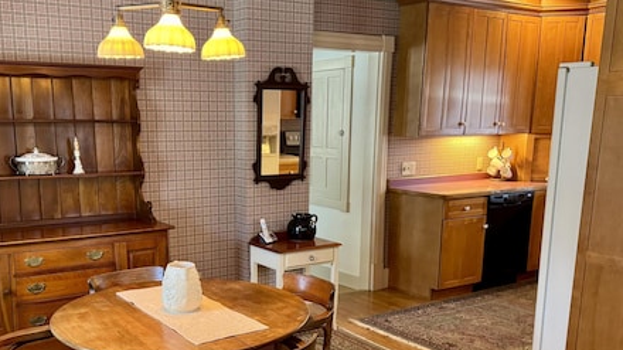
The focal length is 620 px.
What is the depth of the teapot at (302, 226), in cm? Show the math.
Opposite edges: (286, 226), (316, 226)
True span ≈ 22.2 cm
Span in the image = 316 - 286 = 30 px
Depth = focal length × true span / span in the image = 620 × 22.2 / 30 = 458.8 cm
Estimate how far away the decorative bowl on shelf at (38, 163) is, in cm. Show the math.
Opposite edges: (10, 162), (60, 161)
True span ≈ 30.0 cm
Span in the image = √((60 - 10)² + (162 - 161)²) = 50 px
Depth = focal length × true span / span in the image = 620 × 30.0 / 50 = 372.0 cm
